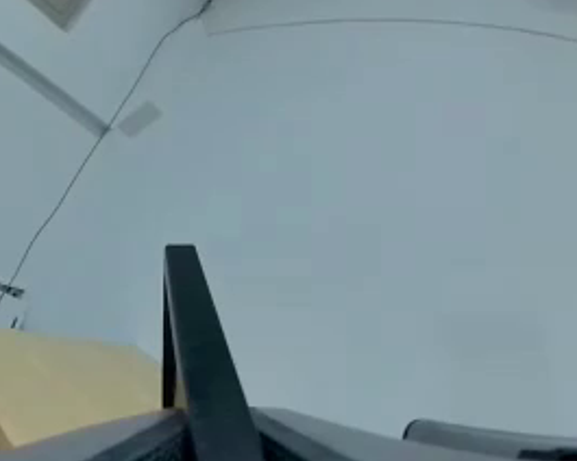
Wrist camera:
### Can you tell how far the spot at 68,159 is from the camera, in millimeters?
That's 1133 mm.

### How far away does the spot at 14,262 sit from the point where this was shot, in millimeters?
Its depth is about 1001 mm.

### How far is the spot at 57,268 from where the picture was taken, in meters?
Maybe 1.175 m.

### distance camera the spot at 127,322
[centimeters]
Somewhere near 99.1 cm.

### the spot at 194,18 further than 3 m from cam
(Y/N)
N

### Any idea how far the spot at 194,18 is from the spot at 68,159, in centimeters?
It's about 94.4 cm.

